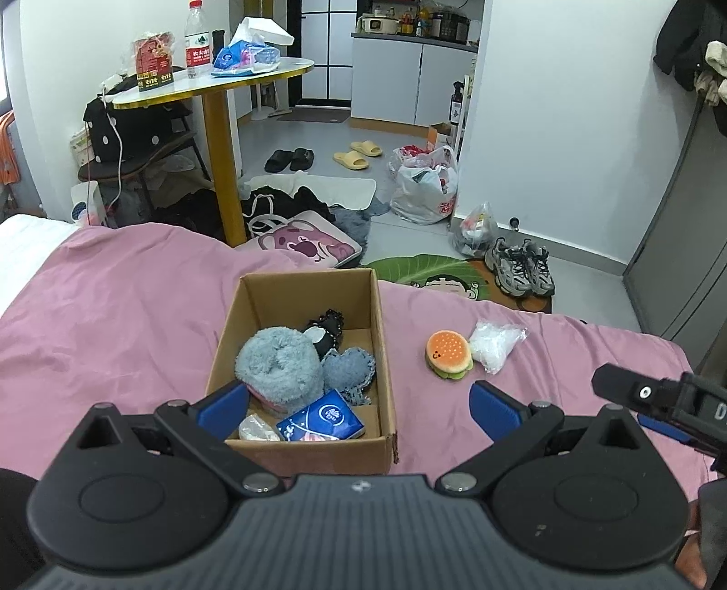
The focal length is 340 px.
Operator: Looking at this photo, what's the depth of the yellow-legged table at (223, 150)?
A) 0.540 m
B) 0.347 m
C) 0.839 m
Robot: C)
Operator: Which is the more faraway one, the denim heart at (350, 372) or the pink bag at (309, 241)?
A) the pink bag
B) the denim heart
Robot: A)
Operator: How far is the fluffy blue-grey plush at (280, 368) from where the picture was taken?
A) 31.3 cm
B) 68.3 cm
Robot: A)
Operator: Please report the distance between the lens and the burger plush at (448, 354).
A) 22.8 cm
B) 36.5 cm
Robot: B)
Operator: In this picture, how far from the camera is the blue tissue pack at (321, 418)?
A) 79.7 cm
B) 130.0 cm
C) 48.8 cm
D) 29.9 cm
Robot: D)
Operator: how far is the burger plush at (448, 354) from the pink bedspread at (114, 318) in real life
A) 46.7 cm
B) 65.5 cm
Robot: A)
